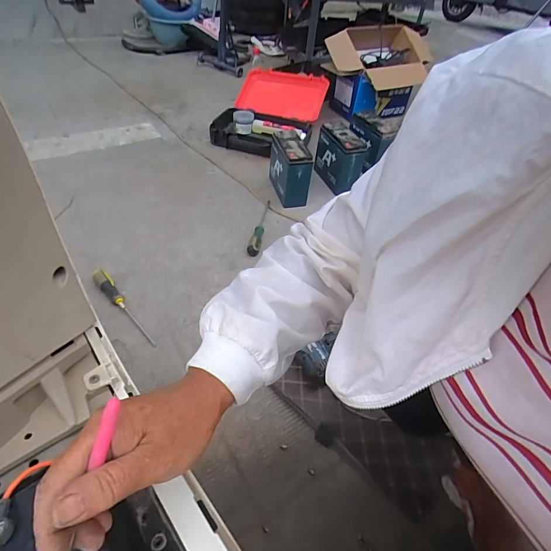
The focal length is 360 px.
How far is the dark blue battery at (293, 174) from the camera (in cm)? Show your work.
Edge pixels: (293, 131), (288, 208)
Real size across the line of sight ≈ 25.1 cm
Size in the image = √((293 - 288)² + (208 - 131)²) = 77 px
Depth = focal length × real size / size in the image = 360 × 25.1 / 77 = 117.4 cm
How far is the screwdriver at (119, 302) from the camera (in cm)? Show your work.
Edge pixels: (95, 270), (154, 346)
Real size across the line of sight ≈ 21.0 cm
Size in the image = √((154 - 95)² + (346 - 270)²) = 96 px
Depth = focal length × real size / size in the image = 360 × 21.0 / 96 = 78.8 cm
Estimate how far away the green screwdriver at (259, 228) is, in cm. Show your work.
Edge pixels: (267, 200), (252, 257)
Real size across the line of sight ≈ 16.9 cm
Size in the image = √((267 - 252)² + (257 - 200)²) = 59 px
Depth = focal length × real size / size in the image = 360 × 16.9 / 59 = 103.1 cm
